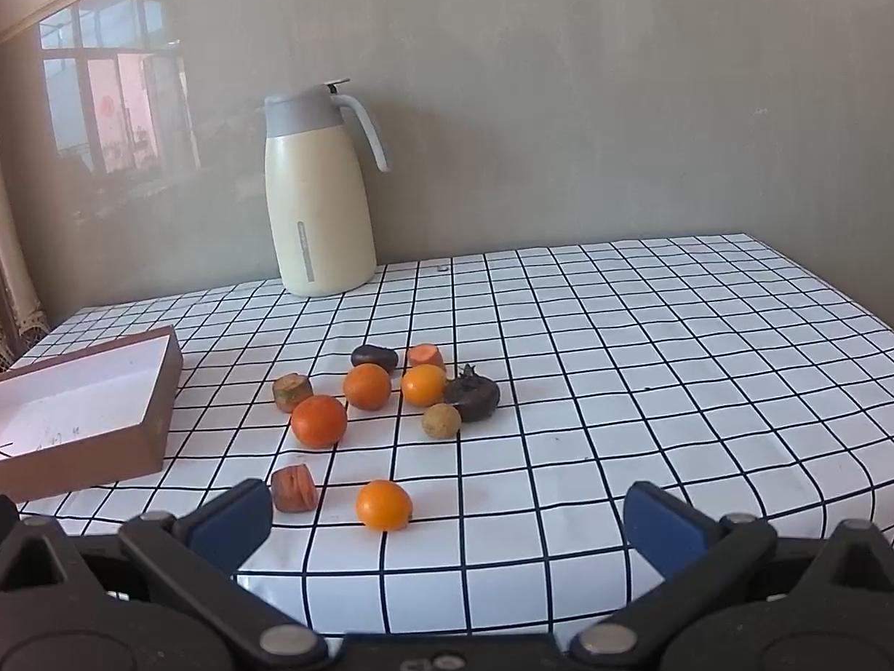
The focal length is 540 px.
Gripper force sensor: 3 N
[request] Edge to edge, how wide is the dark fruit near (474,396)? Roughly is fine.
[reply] Roughly 0.04 meters.
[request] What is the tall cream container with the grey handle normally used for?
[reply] Keeping drinks hot and pouring them
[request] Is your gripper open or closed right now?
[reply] My gripper is open, with its two fingers spread wide apart.
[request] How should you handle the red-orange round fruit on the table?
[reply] Grip it gently so that it doesn't get squashed or bruised.
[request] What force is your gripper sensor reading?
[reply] My gripper force sensor reads 3 N.
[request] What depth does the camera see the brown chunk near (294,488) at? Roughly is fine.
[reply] I'd say 0.33 meters.
